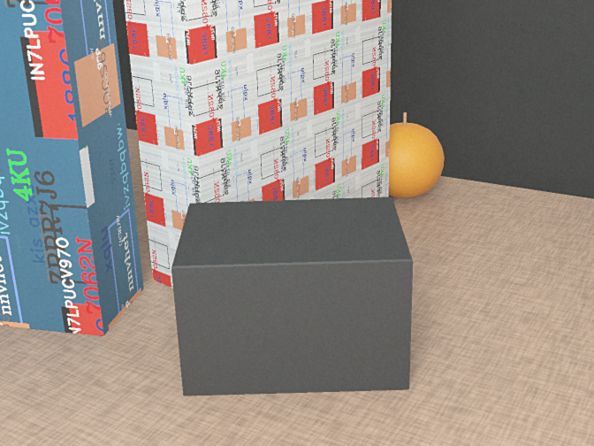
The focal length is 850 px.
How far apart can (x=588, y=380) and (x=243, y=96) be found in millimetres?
252

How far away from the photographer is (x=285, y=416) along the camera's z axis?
0.424m

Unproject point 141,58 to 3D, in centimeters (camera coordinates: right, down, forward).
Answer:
(-9.2, -9.7, 50.2)

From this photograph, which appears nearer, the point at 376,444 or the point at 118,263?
the point at 376,444

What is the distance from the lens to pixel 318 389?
440mm

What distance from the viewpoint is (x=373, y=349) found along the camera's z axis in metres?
0.432

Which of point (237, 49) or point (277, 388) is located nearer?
point (277, 388)

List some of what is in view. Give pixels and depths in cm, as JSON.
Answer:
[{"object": "box", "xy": [293, 297], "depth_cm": 41.9}]

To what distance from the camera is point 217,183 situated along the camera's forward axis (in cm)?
51.4

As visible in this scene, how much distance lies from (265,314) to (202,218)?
7.6 centimetres

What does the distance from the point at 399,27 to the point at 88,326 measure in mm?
714

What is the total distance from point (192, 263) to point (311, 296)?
2.40 inches

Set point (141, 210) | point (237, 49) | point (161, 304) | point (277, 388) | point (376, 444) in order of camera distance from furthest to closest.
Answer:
point (141, 210) > point (161, 304) > point (237, 49) > point (277, 388) > point (376, 444)

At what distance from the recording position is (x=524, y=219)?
64.6 centimetres

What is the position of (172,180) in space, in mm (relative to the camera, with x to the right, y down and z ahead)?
(-76, -26, 519)

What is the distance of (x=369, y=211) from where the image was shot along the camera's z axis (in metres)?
0.471

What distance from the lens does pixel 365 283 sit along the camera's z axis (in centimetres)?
41.7

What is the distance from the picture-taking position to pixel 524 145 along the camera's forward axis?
41.84 inches
